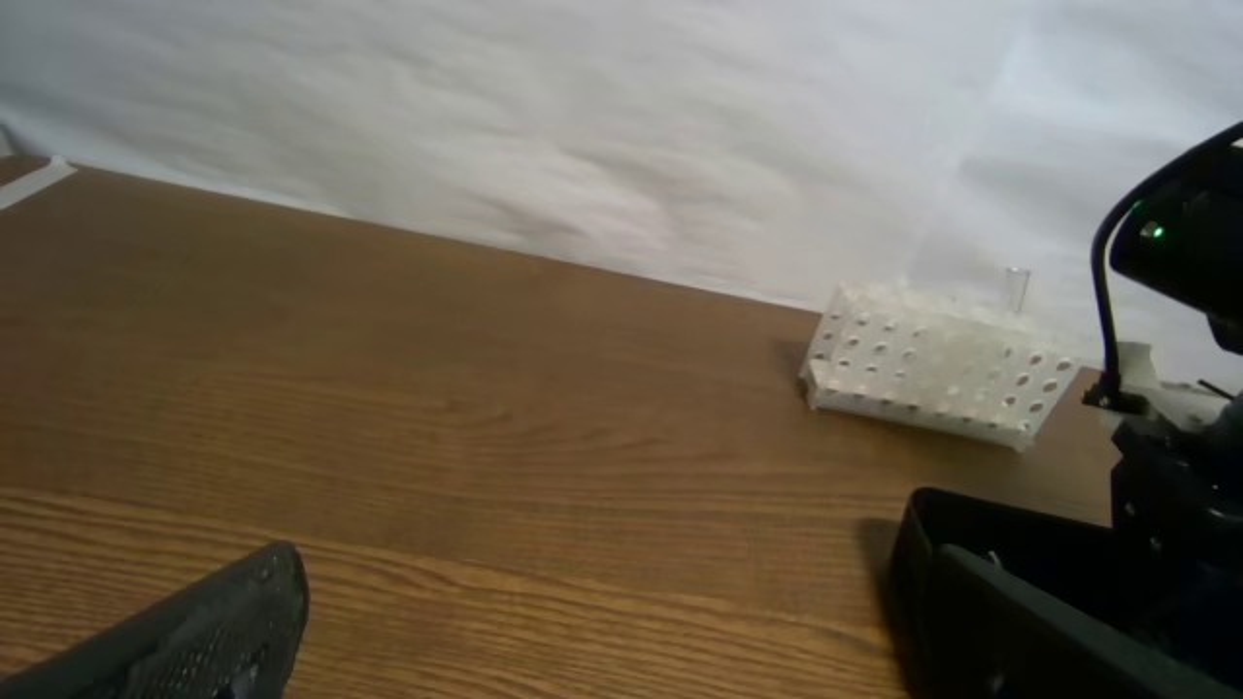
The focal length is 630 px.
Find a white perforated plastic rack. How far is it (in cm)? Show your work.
Position in the image: (925, 362)
Edges: (812, 339), (1066, 390)
Apparent size = √((1066 - 812)² + (390 - 339)²) = 259 px
Real size ≈ 18.6 cm
Distance from the camera = focal length · real size / apparent size = 630 · 18.6 / 259 = 45.2 cm
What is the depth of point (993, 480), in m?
0.449
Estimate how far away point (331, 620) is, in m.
0.266
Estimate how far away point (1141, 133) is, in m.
0.549
